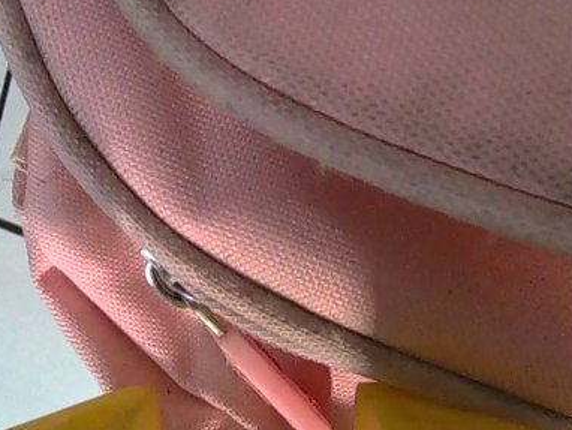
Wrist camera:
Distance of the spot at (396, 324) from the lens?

3.0 inches

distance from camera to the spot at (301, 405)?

3.9 inches

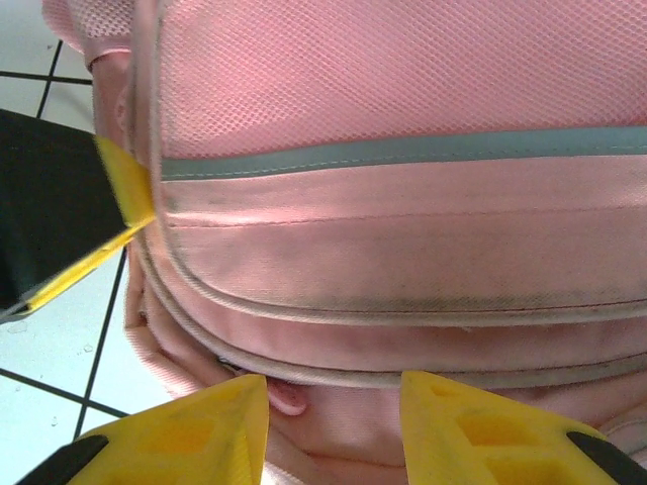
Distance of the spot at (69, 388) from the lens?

9.5 inches

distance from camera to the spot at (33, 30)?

11.5 inches

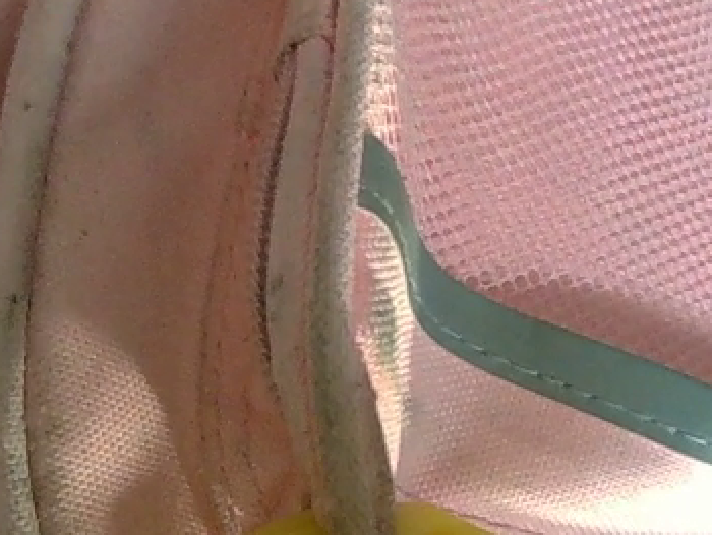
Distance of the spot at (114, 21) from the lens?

4.0 inches

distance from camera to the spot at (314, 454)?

3.4 inches

